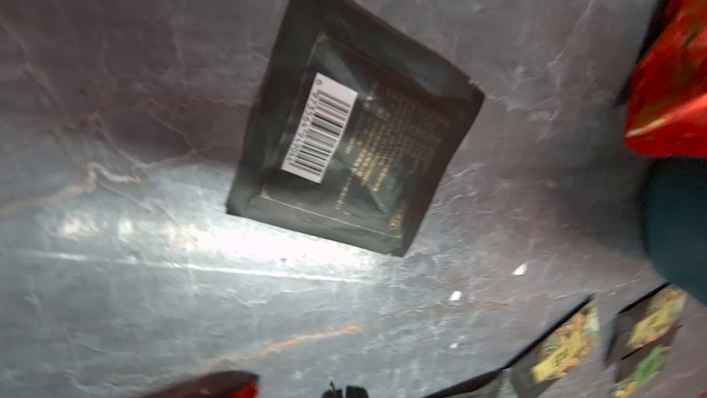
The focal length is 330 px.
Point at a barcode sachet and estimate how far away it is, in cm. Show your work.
Position in the image: (329, 104)
Endpoints: (300, 121), (341, 136)
Apparent size = √((341 − 300)² + (136 − 121)²) = 44 px
Physical size ≈ 1.7 cm
Depth = focal length × physical size ÷ apparent size = 330 × 1.7 ÷ 44 = 12.8 cm
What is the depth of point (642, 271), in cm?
27.3
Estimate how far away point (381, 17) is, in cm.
11.6
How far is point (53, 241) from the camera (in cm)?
11.1
